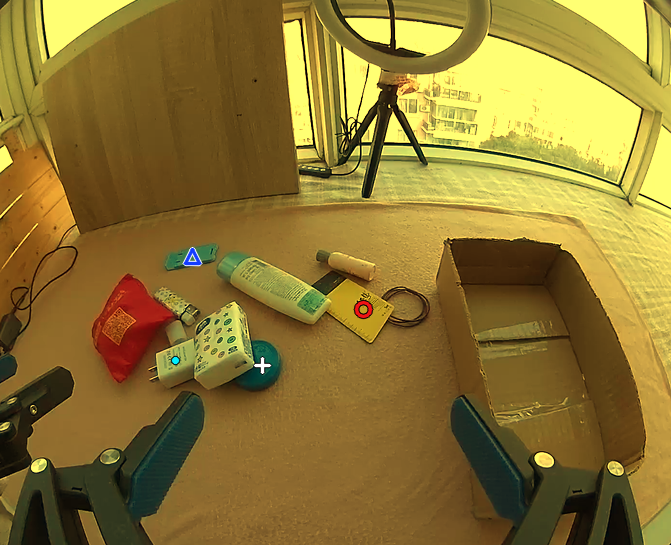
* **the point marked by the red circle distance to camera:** 30.6 centimetres.
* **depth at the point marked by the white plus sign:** 25.3 centimetres.
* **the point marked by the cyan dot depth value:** 24.9 centimetres.
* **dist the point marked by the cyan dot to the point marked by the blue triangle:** 18.3 centimetres.
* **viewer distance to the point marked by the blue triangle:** 38.8 centimetres.
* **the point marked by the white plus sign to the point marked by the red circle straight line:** 11.8 centimetres.
